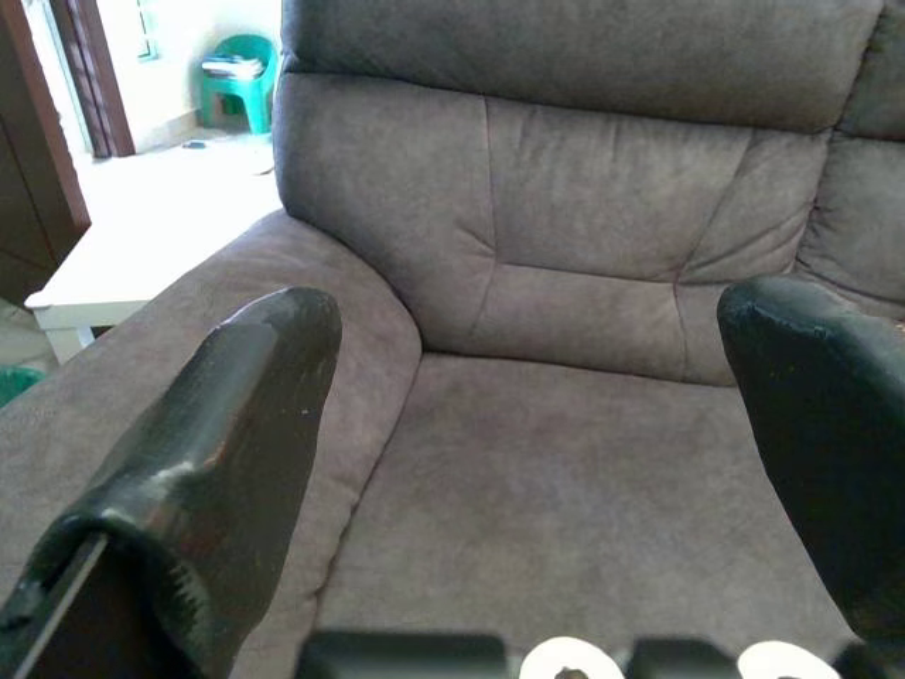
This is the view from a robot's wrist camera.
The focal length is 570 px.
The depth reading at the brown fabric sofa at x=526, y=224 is 27.5 inches.
